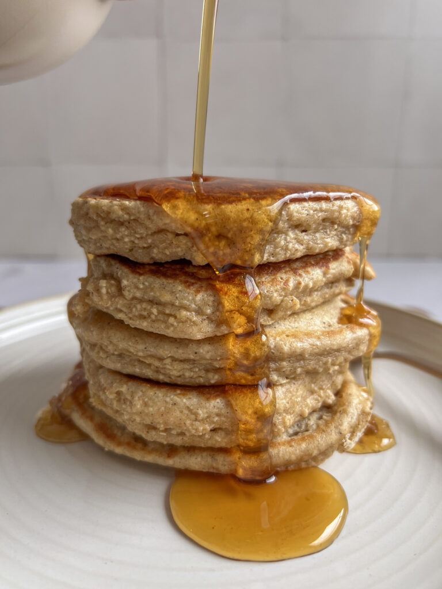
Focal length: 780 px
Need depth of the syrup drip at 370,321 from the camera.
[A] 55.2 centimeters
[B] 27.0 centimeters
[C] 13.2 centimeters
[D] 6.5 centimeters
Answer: [B]
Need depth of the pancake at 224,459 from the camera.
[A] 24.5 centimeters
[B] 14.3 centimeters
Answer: [A]
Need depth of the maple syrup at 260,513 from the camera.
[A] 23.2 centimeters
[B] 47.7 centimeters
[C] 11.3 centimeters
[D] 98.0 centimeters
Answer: [A]
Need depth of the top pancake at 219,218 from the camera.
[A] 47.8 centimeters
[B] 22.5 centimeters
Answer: [B]
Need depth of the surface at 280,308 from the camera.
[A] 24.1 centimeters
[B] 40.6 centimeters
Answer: [A]
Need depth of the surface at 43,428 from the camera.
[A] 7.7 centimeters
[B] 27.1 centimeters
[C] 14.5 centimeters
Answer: [B]
